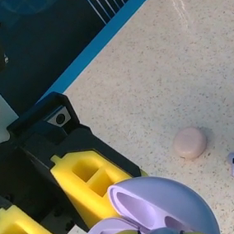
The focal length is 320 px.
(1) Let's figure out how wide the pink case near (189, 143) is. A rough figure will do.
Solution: 5 centimeters
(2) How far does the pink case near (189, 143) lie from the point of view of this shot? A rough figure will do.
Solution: 46 centimeters
